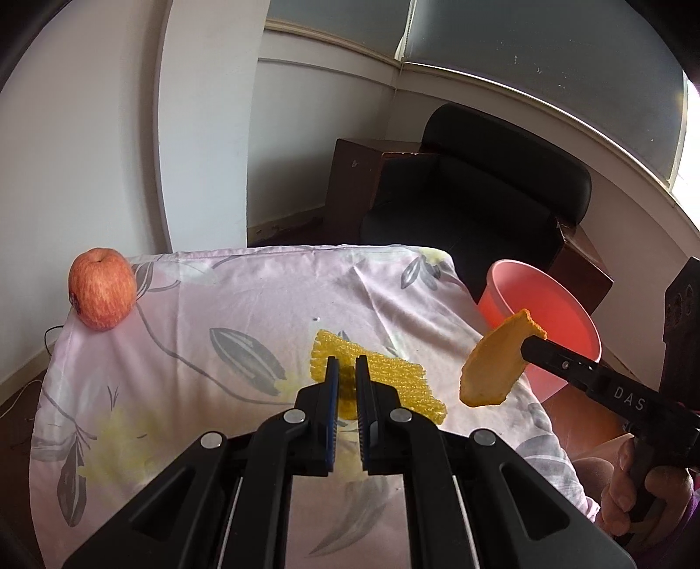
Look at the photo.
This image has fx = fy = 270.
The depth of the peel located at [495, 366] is 0.167 m.
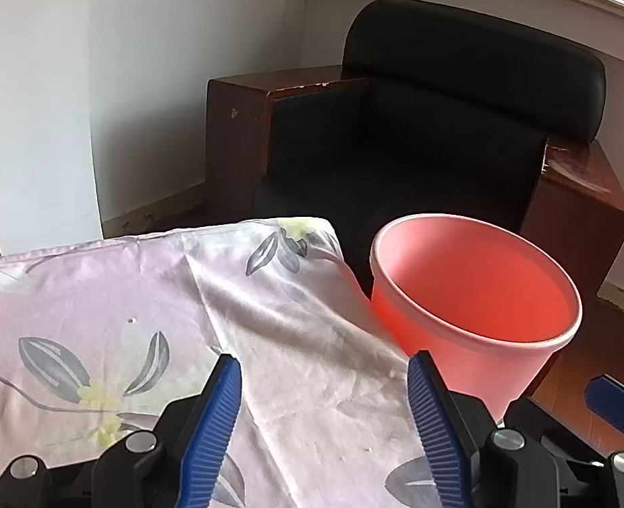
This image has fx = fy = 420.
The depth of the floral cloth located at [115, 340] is 0.305 m.
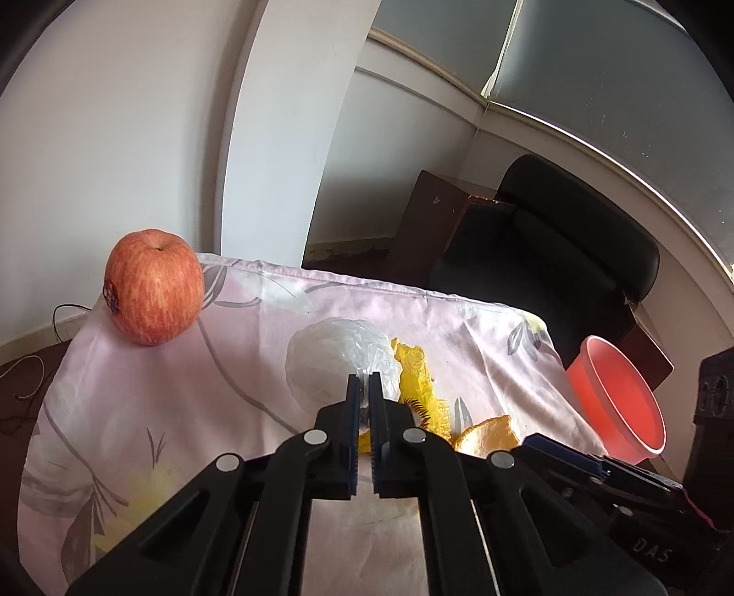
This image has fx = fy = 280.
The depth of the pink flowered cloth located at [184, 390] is 0.154 m.
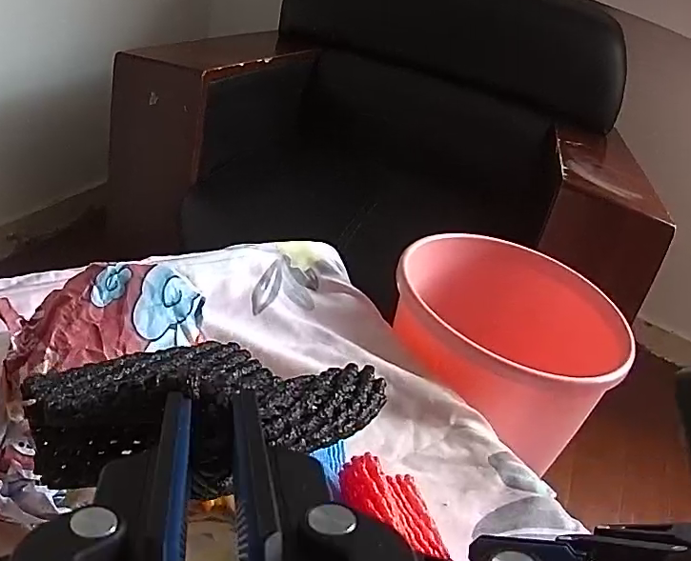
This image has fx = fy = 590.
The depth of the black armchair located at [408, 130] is 1.215 m.
